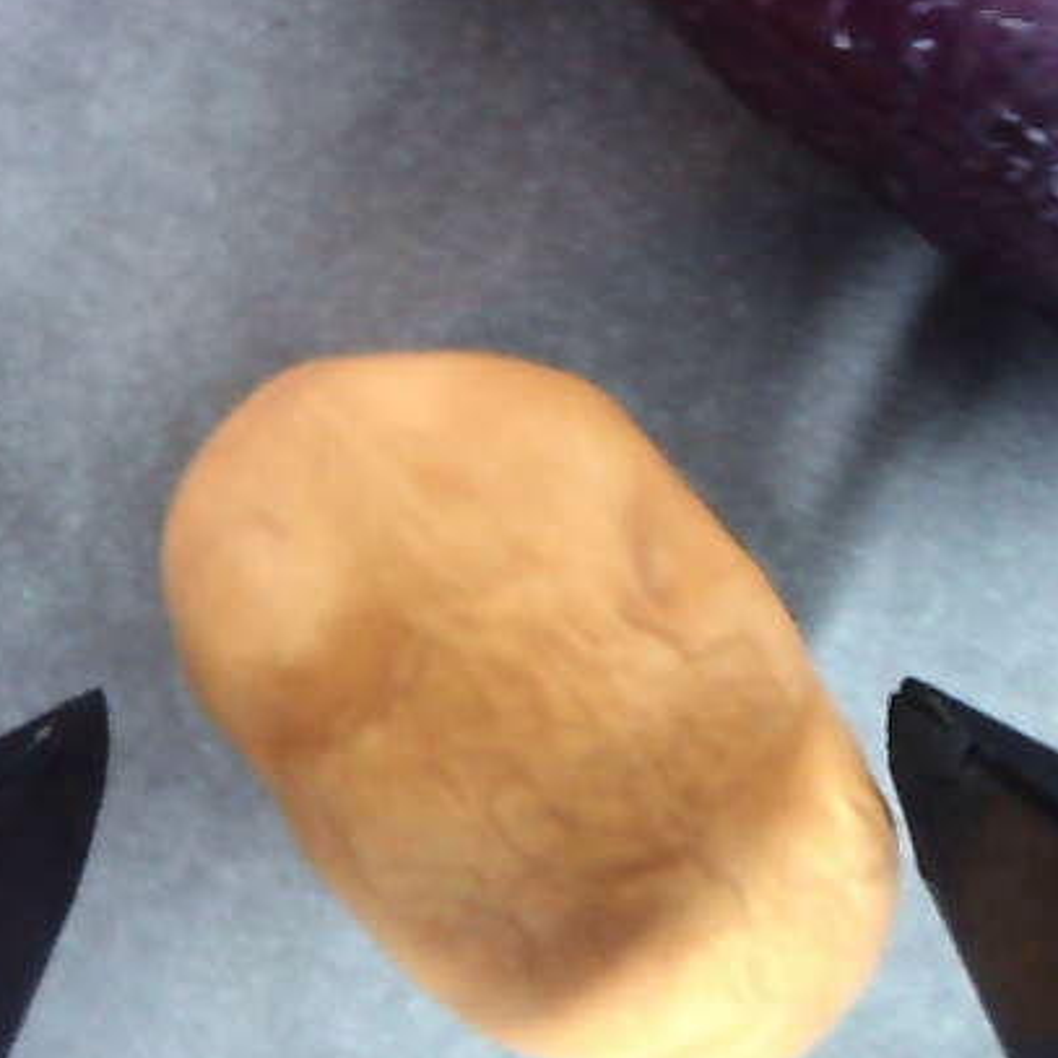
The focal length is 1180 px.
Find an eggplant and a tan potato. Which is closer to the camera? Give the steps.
Eggplant: pixel (929, 16), depth: about 13.0 cm
Tan potato: pixel (536, 718), depth: about 10.8 cm
Depths: 10.8 < 13.0
Closer to the camera: tan potato
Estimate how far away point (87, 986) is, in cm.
16.0
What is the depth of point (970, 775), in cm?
11.3
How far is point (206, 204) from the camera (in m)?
0.143
